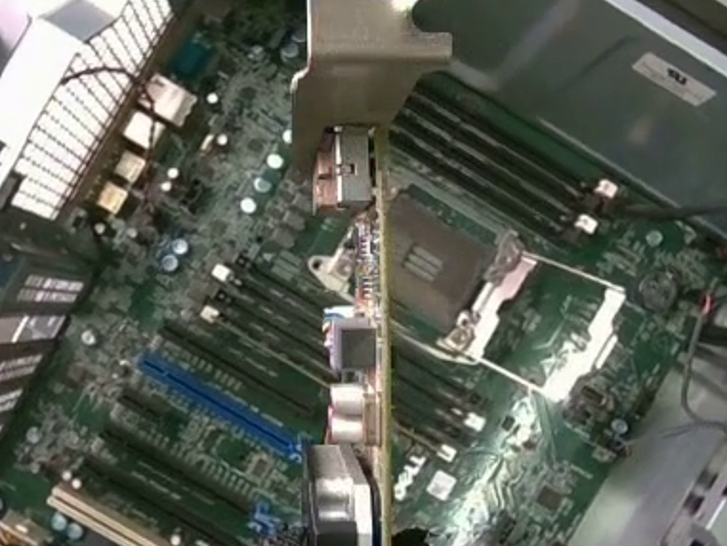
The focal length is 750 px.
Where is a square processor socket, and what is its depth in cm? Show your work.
Pixel: (441, 264)
Endpoints: (401, 303), (445, 226)
Apparent size = √((445 − 401)² + (303 − 226)²) = 89 px
Actual size ≈ 4.6 cm
Depth = focal length × actual size / apparent size = 750 × 4.6 / 89 = 38.8 cm
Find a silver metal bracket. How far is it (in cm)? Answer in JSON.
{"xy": [369, 54], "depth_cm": 12.2}
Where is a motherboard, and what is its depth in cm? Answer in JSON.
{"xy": [147, 464], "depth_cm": 38.9}
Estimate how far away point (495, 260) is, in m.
0.389
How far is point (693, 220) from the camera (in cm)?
39.0
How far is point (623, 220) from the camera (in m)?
0.392
